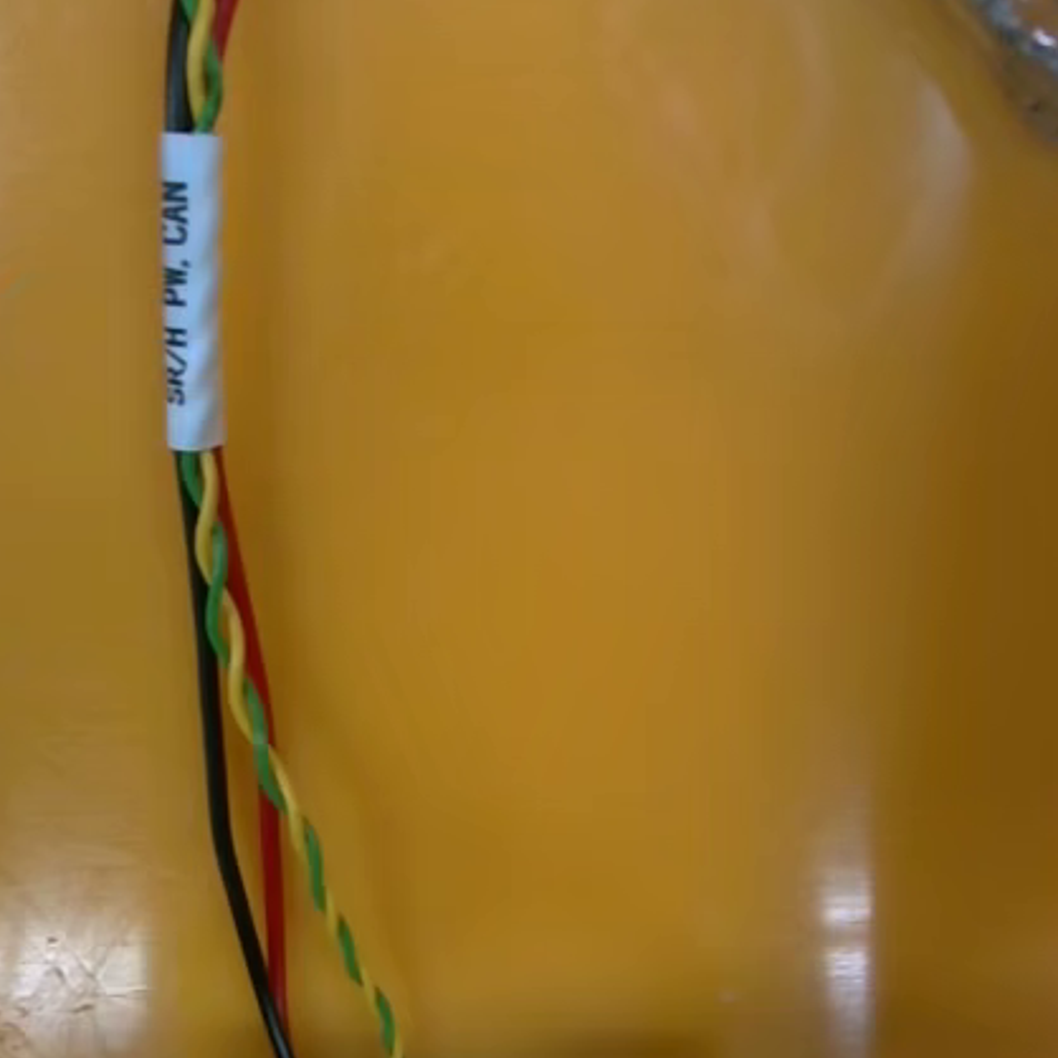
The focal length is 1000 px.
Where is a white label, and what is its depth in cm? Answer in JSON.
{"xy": [191, 294], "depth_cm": 7.7}
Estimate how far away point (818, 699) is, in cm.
9.5
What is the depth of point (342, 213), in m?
0.082
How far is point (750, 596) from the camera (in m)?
0.092
